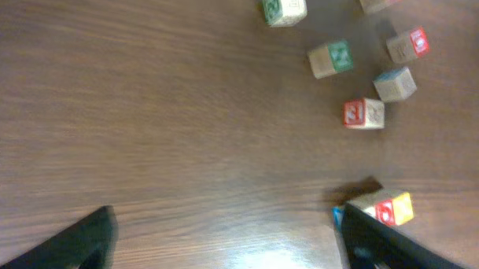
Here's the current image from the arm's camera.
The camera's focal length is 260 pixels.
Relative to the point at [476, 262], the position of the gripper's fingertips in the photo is higher.
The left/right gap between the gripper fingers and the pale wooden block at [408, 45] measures 0.23 m to the right.
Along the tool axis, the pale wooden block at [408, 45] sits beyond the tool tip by 0.27 m.
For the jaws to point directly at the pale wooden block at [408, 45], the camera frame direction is up.
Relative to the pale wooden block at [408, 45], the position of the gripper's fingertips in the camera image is lower.
